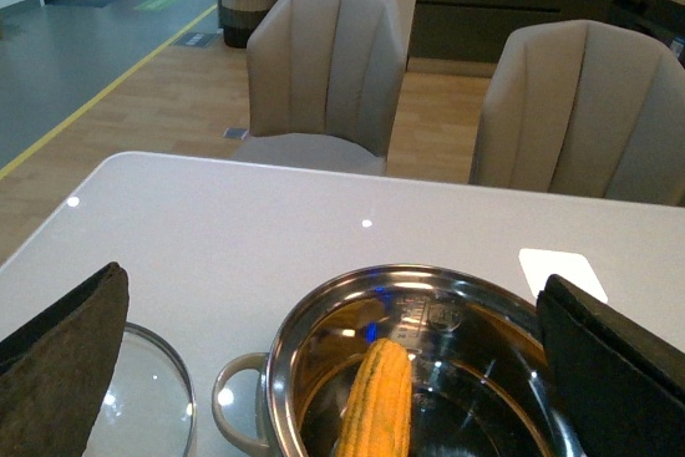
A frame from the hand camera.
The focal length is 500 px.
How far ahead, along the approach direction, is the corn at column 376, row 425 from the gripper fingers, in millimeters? 107 millimeters ahead.
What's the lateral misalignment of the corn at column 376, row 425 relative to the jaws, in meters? About 0.046 meters right.
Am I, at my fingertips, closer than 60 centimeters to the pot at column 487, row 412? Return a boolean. True
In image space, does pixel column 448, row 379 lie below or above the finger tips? In the picture, pixel column 448, row 379 is below the finger tips.
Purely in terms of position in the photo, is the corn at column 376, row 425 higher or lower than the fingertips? In the photo, the corn at column 376, row 425 appears lower than the fingertips.
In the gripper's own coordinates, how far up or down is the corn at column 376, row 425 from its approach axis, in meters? It's 0.207 meters down in the gripper's frame.
